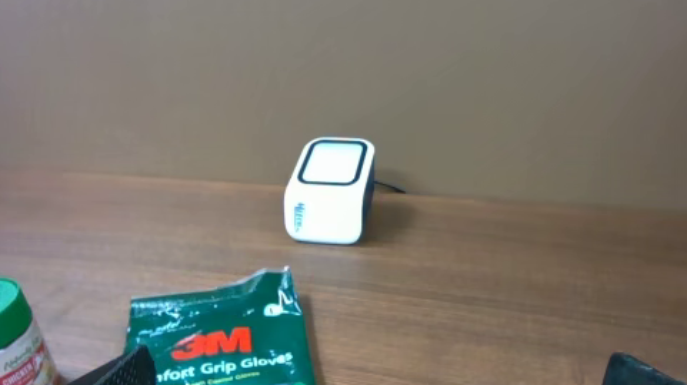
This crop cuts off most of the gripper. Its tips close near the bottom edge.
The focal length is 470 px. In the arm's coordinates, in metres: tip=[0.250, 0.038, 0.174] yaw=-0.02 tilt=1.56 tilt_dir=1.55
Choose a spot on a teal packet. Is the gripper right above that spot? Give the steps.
Teal packet: pixel (222, 335)
Going straight down, the gripper lands: below the image
Gap right in the image ≈ -0.125 m
Gap up in the image ≈ 0.210 m
Image right, in the arm's axes = (cos(yaw), sin(yaw)) = (cos(-0.02), sin(-0.02)) = (1.000, -0.020)
Image up, in the arm's axes = (-sin(yaw), cos(yaw)) = (0.020, 1.000)
Move = gap right × image right + gap up × image up = -0.125 × (1.000, -0.020) + 0.210 × (0.020, 1.000) = (-0.121, 0.212) m
New position = tip + move = (0.250, 0.038) + (-0.121, 0.212) = (0.129, 0.250) m
Length of the move = √((-0.121)² + 0.212²) = 0.244 m
Lined up (within 0.02 m)? 0.244 ≥ 0.02, so no
